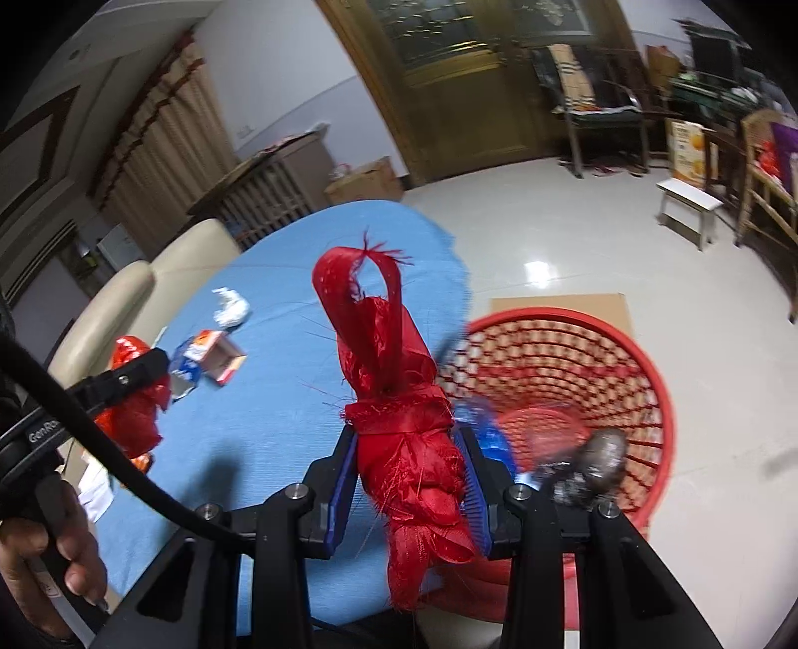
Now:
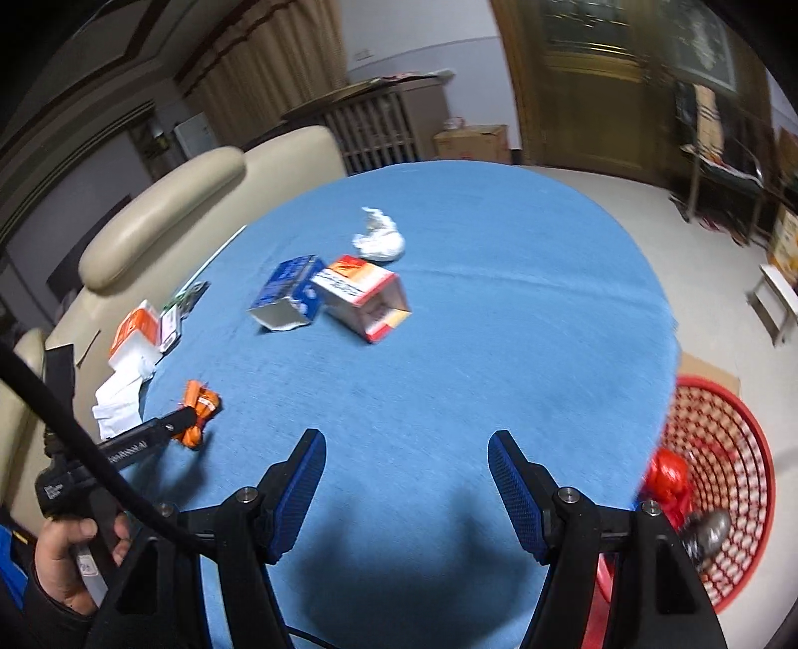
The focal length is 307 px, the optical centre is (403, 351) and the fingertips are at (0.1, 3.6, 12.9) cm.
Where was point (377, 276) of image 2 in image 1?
[214, 338]
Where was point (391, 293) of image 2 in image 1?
[227, 347]
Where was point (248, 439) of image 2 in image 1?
[167, 473]
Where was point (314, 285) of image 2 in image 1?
[187, 357]
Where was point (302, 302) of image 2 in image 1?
[187, 372]
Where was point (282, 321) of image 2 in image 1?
[181, 390]
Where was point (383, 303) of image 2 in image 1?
[229, 356]
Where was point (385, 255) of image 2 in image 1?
[235, 320]
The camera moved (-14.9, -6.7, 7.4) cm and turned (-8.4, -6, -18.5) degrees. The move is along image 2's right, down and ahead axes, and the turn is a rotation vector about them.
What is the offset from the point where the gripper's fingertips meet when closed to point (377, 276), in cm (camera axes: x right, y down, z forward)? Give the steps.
Same point in image 1: (214, 338)
Lens distortion: too large to triangulate
Estimated depth ~ 26.0 cm
Right of the camera ~ -2.3 cm
Down from the camera ~ -6.5 cm
From the fingertips = (right, down, depth) - fingertips = (-2.3, -6.5, 26.0) - (0.1, 3.6, 12.9) = (-2.4, -10.1, 13.1) cm
Is that point where the fingertips would close? no
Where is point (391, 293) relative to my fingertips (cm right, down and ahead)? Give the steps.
Same point in image 1: (227, 347)
Lens distortion: too large to triangulate
Estimated depth ~ 26.5 cm
Right of the camera = (x - centre x) * depth / focal length = (391 - 403) * 26.5 / 307 = -1.0 cm
Down from the camera = (y - centre y) * depth / focal length = (293 - 351) * 26.5 / 307 = -5.0 cm
From the fingertips = (right, down, depth) - fingertips = (-1.0, -5.0, 26.5) - (0.1, 3.6, 12.9) = (-1.1, -8.6, 13.6) cm
Is that point where the fingertips would close? no
